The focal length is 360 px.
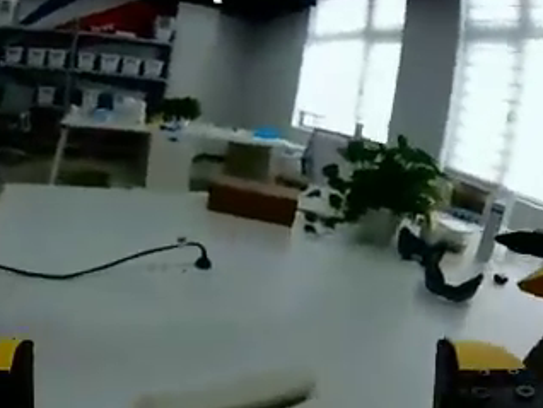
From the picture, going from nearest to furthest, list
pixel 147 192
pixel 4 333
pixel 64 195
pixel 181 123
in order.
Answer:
pixel 4 333 < pixel 64 195 < pixel 147 192 < pixel 181 123

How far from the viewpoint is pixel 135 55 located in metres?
5.389

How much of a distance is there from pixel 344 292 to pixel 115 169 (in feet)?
13.888

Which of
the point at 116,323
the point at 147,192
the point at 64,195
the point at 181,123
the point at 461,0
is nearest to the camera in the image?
the point at 116,323

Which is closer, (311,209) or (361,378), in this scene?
(361,378)

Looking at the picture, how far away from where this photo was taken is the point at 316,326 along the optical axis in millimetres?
659

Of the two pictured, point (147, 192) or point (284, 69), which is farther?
point (284, 69)

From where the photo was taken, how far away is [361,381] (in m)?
0.521

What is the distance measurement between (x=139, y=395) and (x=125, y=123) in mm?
3230

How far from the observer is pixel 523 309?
2.687 ft

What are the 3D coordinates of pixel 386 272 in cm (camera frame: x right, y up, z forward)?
(32.3, -19.4, 96.7)

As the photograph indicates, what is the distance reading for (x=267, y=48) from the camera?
5966 mm

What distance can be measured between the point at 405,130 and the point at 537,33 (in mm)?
1615

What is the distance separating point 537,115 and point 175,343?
9.049ft

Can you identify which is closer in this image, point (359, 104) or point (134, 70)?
point (359, 104)

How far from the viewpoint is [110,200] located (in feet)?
3.623

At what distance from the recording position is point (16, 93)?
14.647ft

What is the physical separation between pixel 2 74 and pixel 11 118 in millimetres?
1130

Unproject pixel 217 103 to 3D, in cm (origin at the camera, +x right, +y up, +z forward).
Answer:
(-96.9, 181.8, 631.3)

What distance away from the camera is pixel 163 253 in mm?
836

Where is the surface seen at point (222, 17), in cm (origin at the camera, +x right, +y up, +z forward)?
(-86.4, 339.4, 594.7)

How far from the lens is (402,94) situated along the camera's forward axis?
3.312m

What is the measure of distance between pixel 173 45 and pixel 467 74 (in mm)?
4811
